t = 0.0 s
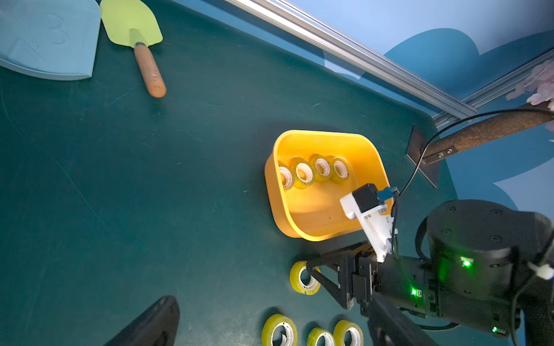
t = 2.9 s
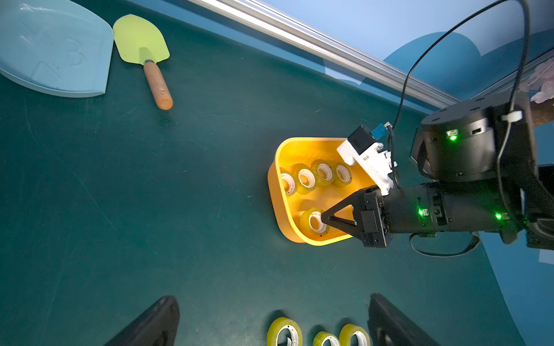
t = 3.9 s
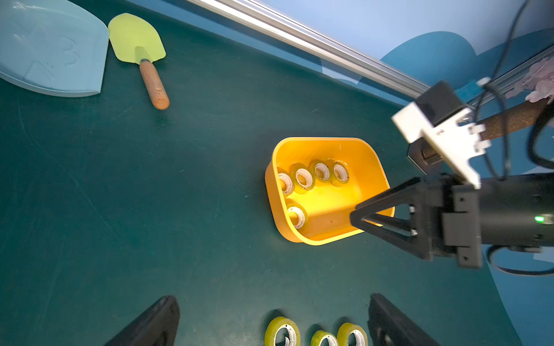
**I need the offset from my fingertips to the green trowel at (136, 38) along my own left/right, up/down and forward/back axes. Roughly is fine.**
220 mm left, 143 mm up, 316 mm forward

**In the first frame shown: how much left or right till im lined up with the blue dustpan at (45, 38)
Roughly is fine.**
282 mm left

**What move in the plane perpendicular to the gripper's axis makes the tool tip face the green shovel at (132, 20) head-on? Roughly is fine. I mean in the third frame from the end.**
213 mm left, 162 mm up

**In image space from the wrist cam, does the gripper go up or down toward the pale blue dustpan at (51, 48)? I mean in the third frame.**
up

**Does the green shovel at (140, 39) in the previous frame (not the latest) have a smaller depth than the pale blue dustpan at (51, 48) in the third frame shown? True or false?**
false

